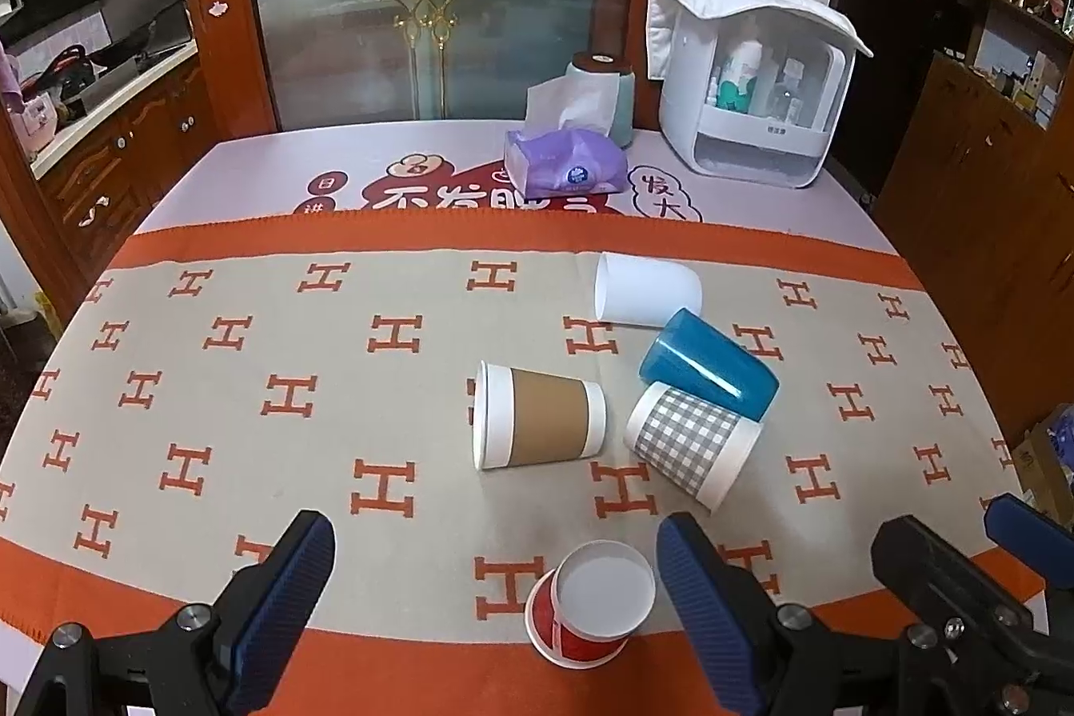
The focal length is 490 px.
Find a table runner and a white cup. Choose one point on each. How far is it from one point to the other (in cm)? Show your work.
Table runner: pixel (207, 389), depth ≈ 39.9 cm
White cup: pixel (646, 288), depth ≈ 41.7 cm
Offset in the image plane ≈ 41.1 cm
Depth offset = 41.7 − 39.9 = 1.8 cm
Straight-line distance = √(offset in the image plane² + depth offset²) = √(41.1² + 1.8²) = 41.1 cm
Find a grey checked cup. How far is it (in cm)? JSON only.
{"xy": [690, 446], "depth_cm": 31.3}
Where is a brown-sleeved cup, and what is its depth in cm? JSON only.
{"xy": [537, 424], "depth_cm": 32.4}
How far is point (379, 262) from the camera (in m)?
0.506
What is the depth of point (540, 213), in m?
0.566
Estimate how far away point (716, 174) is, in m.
0.656
